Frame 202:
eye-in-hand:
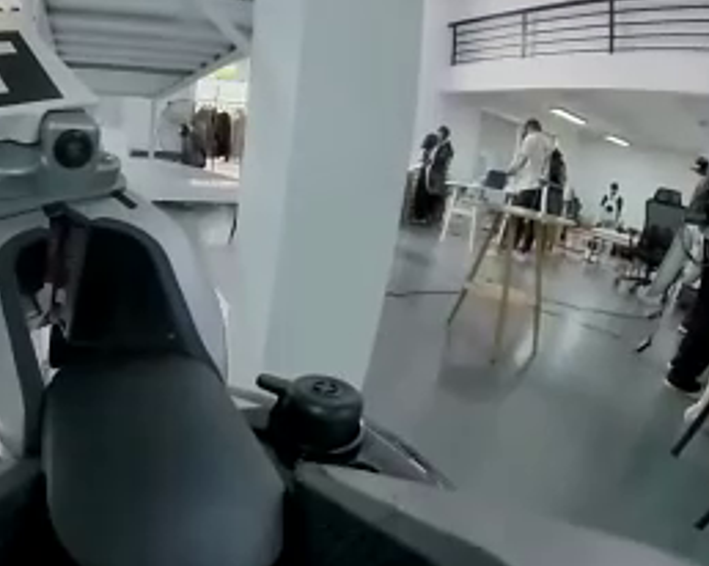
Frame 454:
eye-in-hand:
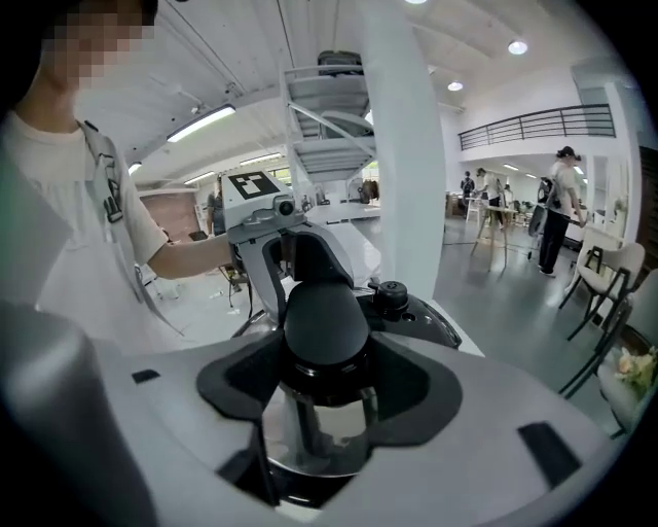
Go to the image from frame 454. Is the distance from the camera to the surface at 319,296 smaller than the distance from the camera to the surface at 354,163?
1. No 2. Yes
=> 2. Yes
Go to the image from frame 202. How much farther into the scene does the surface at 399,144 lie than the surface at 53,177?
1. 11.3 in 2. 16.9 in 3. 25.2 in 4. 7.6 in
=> 3. 25.2 in
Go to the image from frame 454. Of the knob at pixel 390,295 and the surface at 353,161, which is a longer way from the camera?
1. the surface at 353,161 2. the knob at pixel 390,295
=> 1. the surface at 353,161
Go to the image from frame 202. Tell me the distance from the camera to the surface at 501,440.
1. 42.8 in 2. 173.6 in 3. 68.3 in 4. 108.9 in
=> 3. 68.3 in
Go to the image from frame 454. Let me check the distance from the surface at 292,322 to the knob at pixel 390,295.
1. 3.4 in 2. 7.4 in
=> 1. 3.4 in
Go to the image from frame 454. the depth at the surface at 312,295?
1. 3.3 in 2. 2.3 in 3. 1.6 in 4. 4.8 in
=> 4. 4.8 in
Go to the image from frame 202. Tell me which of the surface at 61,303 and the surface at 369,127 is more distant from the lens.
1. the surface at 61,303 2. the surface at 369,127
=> 2. the surface at 369,127
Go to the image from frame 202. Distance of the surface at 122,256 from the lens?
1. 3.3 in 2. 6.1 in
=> 2. 6.1 in
